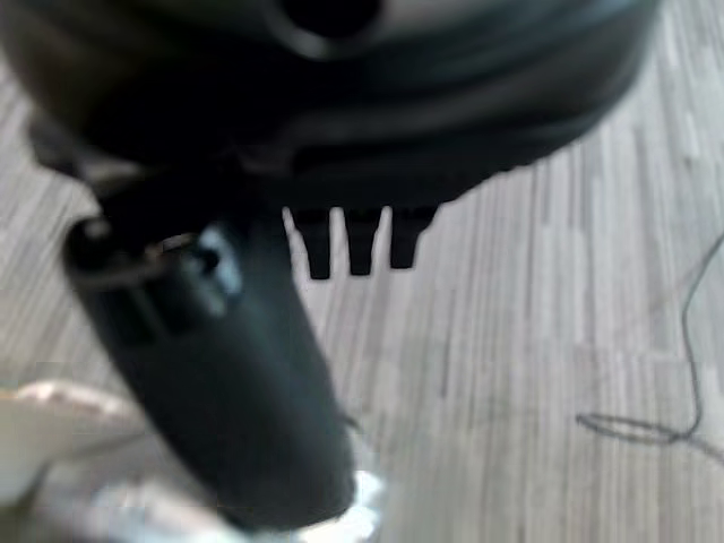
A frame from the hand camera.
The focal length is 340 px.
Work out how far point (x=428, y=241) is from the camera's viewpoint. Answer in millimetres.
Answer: It's roughly 694 millimetres from the lens.
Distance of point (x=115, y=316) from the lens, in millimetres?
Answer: It's roughly 65 millimetres from the lens.
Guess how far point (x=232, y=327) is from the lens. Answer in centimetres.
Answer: It's roughly 7.0 centimetres from the lens.
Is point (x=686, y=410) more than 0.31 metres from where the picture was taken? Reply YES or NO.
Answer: YES.
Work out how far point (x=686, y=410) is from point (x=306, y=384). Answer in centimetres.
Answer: 80.7 centimetres
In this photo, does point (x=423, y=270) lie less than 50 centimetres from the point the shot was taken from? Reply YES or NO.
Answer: NO.
